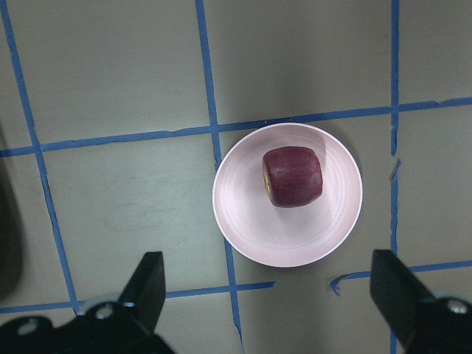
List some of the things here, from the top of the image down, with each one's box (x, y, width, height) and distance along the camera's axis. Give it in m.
1. pink plate: [212, 123, 150, 144]; 0.491 m
2. dark red apple: [263, 146, 60, 62]; 0.397 m

